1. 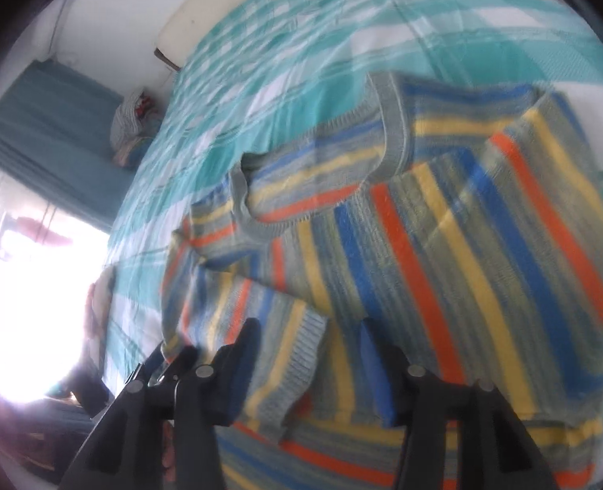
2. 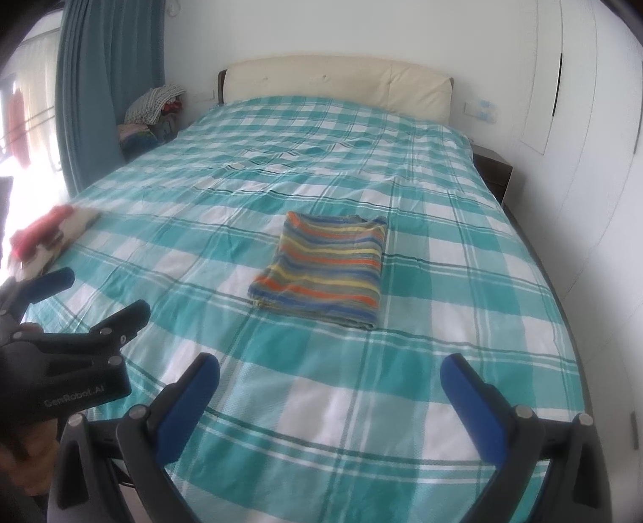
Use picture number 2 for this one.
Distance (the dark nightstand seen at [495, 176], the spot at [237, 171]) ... 151 cm.
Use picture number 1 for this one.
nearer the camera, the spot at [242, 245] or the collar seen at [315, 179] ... The collar seen at [315, 179].
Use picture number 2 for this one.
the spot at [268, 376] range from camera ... 29 cm.
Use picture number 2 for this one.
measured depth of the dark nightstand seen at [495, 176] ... 135 cm.
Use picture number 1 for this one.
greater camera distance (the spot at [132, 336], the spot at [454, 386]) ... The spot at [132, 336].
